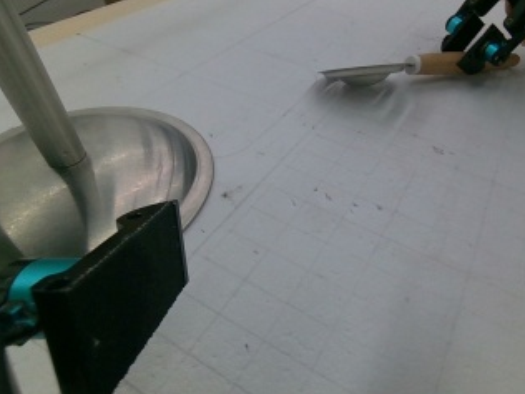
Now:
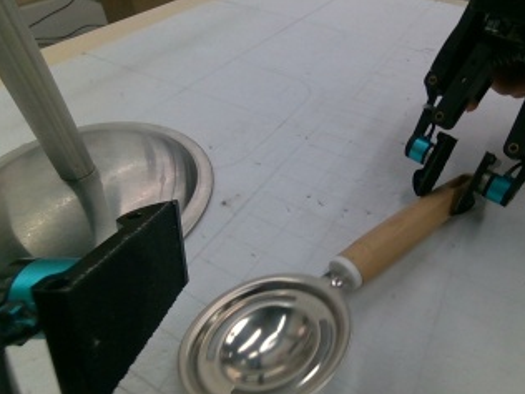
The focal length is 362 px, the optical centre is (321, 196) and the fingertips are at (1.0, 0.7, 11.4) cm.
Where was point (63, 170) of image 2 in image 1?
[51, 156]
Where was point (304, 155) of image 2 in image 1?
[311, 146]
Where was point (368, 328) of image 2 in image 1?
[380, 335]
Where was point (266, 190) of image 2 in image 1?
[270, 182]
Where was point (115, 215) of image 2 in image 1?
[109, 207]
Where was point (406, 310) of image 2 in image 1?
[421, 315]
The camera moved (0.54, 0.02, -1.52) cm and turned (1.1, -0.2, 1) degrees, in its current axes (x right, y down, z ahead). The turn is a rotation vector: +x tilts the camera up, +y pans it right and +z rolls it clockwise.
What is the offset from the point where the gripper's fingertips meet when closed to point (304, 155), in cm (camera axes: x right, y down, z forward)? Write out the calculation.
In image 1: (311, 146)
Lens distortion: small
Without the rotation = (311, 146) rotated by (-1.1, 0.2, -1) degrees = (311, 153)
Shift in x = 311 - 304 = 7 px, too small to triangulate
Depth by eye ~ 26.2 cm
Right of the camera = (x - centre x) * depth / focal length = (304 - 321) * 26.2 / 362 = -1.2 cm
Down from the camera = (y - centre y) * depth / focal length = (155 - 196) * 26.2 / 362 = -3.0 cm
From the fingertips = (right, down, depth) - fingertips = (-1.2, -3.0, 26.2) - (1.0, 0.7, 11.4) = (-2.2, -3.7, 14.8) cm
Is that point where the fingertips would close? no
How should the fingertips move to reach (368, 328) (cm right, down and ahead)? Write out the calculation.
In image 1: (380, 335)
Lens distortion: small
Without the rotation = (380, 335) rotated by (-1.1, 0.2, -1) degrees = (384, 342)
Shift in x = 384 - 368 = 16 px
Pixels from centre = 384 - 321 = 63 px
Depth = (focal length * move right - pixels from centre * move ahead) / shift = (362 * 0.54 - 63 * (-1.52)) / 16 = (195.48 - (-95.76)) / 16 = 291.24 / 16 = 18.2 cm
Right of the camera = (x - centre x) * depth / focal length = (368 - 321) * 18.2 / 362 = 2.4 cm
Down from the camera = (y - centre y) * depth / focal length = (328 - 196) * 18.2 / 362 = 6.6 cm
From the fingertips = (right, down, depth) - fingertips = (2.4, 6.6, 18.2) - (1.0, 0.7, 11.4) = (1.4, 5.9, 6.8) cm
Is that point where the fingertips would close? no
